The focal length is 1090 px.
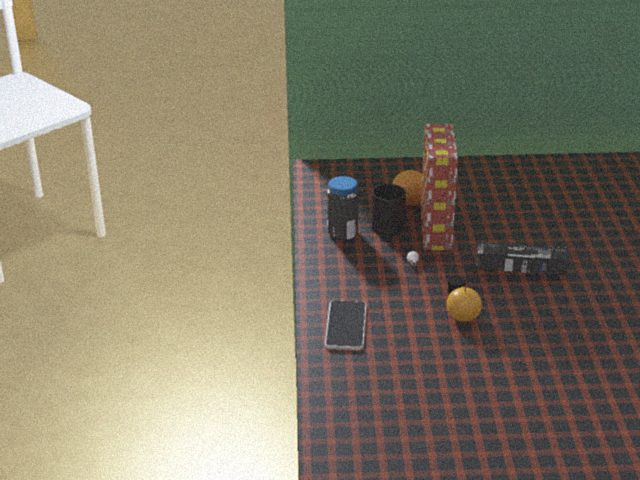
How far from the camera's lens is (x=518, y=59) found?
2575 millimetres

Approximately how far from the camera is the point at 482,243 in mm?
2227

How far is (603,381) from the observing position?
190.7 cm

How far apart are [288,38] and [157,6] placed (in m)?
3.108

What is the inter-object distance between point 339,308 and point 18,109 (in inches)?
65.83

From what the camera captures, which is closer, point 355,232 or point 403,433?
point 403,433

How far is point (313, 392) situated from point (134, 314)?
4.669 feet

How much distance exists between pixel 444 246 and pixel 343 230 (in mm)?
215

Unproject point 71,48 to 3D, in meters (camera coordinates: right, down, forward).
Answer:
(-1.142, -0.880, 4.999)

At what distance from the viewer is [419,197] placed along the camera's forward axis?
2399mm

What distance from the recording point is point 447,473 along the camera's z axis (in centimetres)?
171.9

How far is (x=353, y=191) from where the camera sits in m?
2.262

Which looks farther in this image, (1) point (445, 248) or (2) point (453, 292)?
(1) point (445, 248)

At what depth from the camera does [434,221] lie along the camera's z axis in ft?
7.354

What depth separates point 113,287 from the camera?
3.331m

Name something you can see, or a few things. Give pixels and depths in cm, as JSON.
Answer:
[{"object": "phone", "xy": [346, 325], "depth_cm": 204.3}, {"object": "mug", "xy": [388, 210], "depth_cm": 229.3}]

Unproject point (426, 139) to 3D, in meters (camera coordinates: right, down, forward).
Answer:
(0.219, -0.206, 2.232)

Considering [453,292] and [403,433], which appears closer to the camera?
[403,433]
